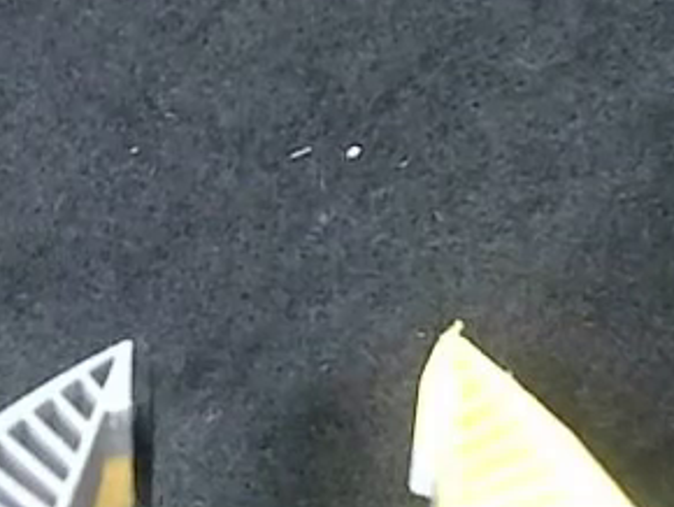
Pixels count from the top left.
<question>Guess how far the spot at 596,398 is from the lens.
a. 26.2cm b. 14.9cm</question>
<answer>b</answer>
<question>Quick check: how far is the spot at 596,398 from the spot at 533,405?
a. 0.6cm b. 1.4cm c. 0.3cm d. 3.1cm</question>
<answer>d</answer>
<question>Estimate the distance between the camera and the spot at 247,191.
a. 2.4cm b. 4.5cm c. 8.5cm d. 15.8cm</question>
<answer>d</answer>
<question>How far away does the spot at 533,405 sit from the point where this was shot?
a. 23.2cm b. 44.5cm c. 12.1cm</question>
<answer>c</answer>
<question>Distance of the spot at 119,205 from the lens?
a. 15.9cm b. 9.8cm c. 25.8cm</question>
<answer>a</answer>
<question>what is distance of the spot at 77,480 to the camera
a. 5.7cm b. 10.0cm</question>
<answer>b</answer>
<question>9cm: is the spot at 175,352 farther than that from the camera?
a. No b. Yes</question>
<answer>b</answer>
